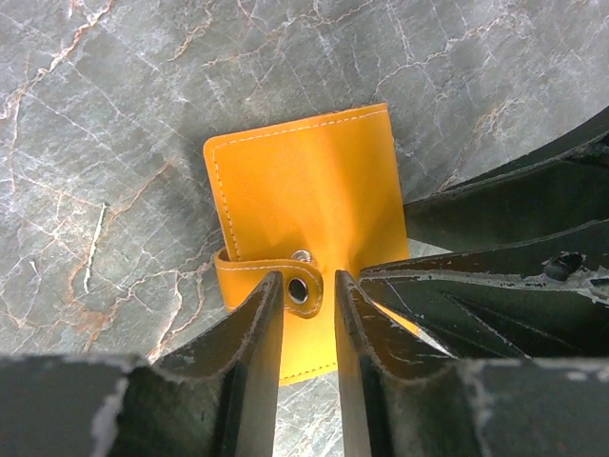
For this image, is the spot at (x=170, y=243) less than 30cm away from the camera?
yes
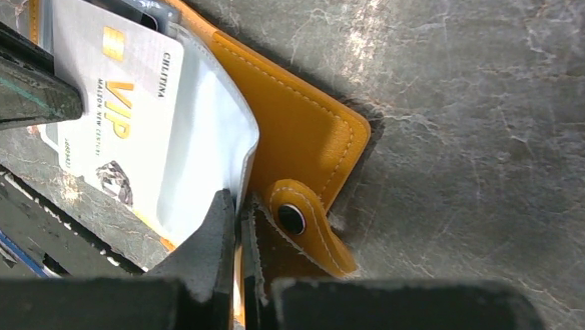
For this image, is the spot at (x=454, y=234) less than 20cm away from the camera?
yes
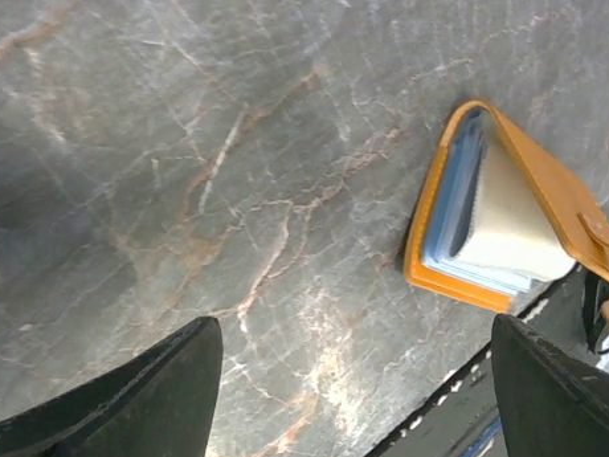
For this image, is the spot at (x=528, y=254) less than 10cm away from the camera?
no
